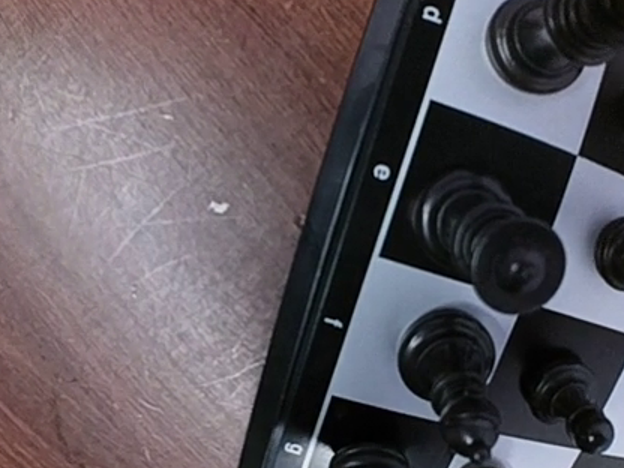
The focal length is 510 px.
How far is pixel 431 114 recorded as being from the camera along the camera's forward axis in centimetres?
9.1

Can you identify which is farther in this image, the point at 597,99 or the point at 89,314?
the point at 89,314

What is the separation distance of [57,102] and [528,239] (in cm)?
10.9

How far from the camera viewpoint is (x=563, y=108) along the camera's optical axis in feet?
0.290

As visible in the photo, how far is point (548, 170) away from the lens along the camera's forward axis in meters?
0.091

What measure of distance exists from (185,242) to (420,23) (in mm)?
70

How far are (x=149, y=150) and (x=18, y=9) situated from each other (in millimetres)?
55

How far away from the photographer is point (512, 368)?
0.100 meters

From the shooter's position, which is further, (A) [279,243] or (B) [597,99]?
(A) [279,243]

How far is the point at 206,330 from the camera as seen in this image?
121 millimetres

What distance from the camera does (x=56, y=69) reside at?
111 millimetres

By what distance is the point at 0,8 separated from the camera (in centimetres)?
10.8

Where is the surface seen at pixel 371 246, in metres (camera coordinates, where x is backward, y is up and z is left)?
(-0.097, -0.002, -0.011)

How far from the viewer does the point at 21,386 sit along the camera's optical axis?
0.129m

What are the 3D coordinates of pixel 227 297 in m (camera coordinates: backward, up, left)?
(-0.119, -0.015, 0.020)

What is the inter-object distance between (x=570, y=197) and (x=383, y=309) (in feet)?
0.144

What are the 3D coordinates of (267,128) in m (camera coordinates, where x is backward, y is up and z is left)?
(-0.110, 0.023, 0.010)

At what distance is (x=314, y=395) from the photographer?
104mm

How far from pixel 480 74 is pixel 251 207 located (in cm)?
5.7

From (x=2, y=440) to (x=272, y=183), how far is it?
0.397 ft
